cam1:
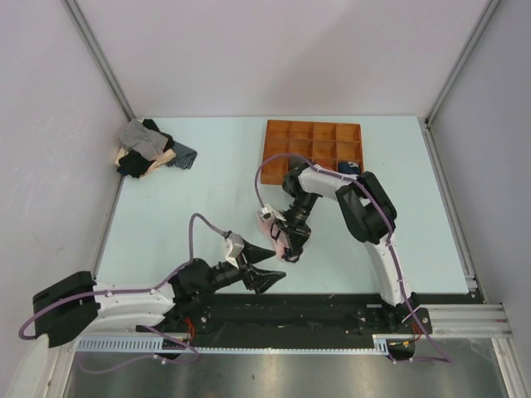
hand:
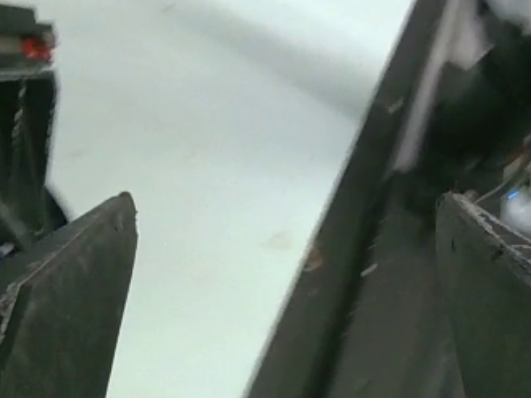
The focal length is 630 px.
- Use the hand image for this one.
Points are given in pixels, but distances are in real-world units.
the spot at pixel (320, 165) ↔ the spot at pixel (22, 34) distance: 213 millimetres
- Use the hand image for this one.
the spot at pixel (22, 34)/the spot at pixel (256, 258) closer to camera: the spot at pixel (22, 34)
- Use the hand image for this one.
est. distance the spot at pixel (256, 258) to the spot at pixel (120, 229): 208 millimetres
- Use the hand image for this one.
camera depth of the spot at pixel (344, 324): 336 millimetres
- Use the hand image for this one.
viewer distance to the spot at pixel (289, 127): 419 millimetres
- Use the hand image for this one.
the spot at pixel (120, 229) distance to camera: 139 millimetres
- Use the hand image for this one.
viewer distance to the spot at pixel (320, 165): 406 millimetres
